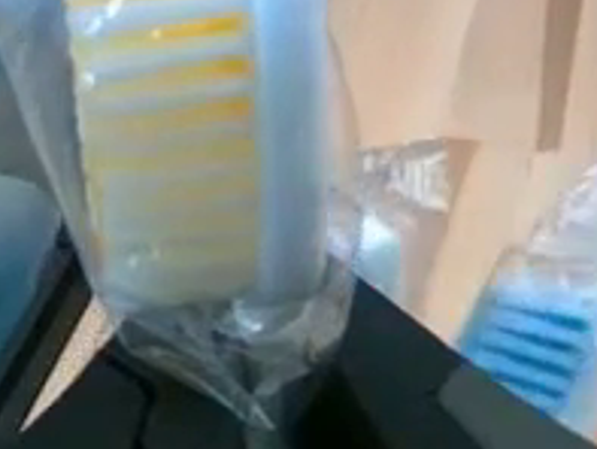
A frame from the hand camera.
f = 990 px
The surface at x=534, y=144 or the wrapped yellow toothbrush at x=195, y=104: which one is farther away from the camera? Reply in plain English.
Of the surface at x=534, y=144 and the wrapped yellow toothbrush at x=195, y=104, the camera is farther from the surface at x=534, y=144.

in the picture how much farther away the surface at x=383, y=150 is than the surface at x=143, y=174
Reply in plain English.
The range offset of the surface at x=383, y=150 beyond the surface at x=143, y=174 is 30.9 cm.

What distance is there between the wrapped yellow toothbrush at x=195, y=104 and the surface at x=574, y=447? Reply in plain English.
Between the wrapped yellow toothbrush at x=195, y=104 and the surface at x=574, y=447, the distance is 3.4 cm.

Let me know the depth of the surface at x=416, y=398. Reply in plain English.
From the viewpoint of this photo, the surface at x=416, y=398 is 7.2 cm away.

